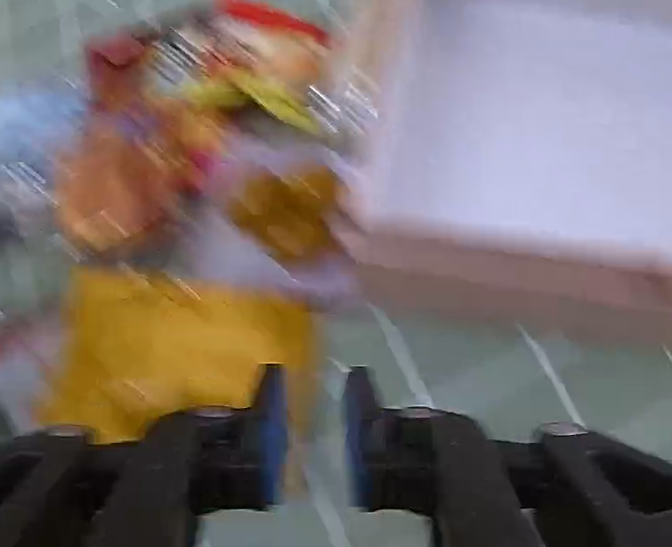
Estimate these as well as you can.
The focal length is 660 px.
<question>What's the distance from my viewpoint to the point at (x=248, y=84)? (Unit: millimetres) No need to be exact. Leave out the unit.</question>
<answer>298</answer>
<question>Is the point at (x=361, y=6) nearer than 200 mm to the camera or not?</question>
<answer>No</answer>
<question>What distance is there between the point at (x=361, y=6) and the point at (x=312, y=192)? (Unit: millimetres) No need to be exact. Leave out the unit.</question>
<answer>120</answer>
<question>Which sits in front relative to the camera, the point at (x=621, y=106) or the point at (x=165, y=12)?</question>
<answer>point at (x=621, y=106)</answer>
